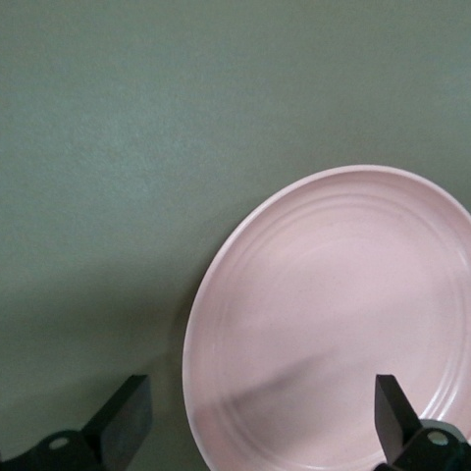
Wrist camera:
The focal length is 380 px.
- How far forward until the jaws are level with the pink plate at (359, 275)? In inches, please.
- 2.7 inches from the fingertips.
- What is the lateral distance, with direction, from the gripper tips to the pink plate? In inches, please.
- Close to 2.1 inches right.
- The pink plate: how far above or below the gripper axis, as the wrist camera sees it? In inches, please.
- Target offset 1.4 inches up.
